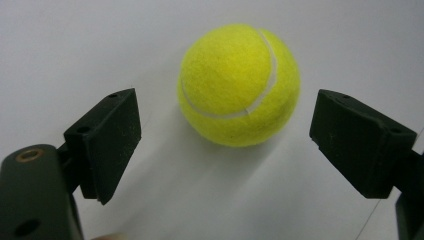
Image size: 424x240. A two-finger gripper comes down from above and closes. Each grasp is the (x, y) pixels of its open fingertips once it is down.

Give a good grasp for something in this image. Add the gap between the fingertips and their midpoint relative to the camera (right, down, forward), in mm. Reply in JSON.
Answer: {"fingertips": [[162, 66], [306, 128]], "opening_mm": 85, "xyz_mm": [11, -13, 118]}

